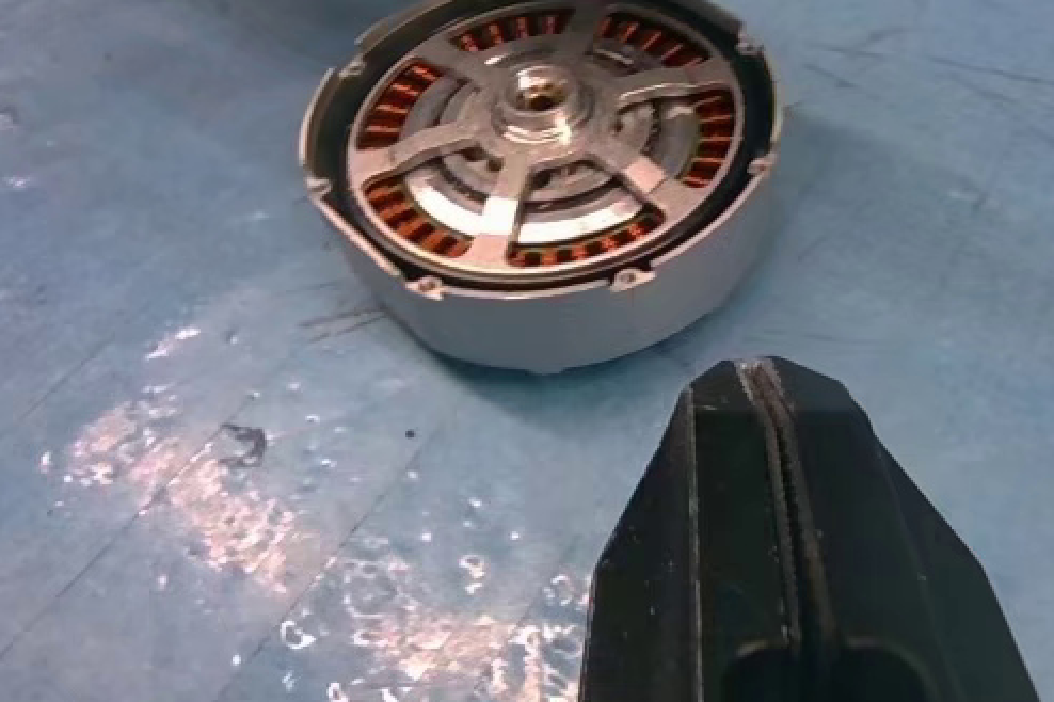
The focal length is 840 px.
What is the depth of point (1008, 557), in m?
0.150
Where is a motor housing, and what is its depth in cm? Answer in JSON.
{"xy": [534, 325], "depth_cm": 14.9}
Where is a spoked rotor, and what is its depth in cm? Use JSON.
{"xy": [538, 141], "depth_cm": 16.9}
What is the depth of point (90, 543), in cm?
15.3
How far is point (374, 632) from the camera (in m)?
0.144
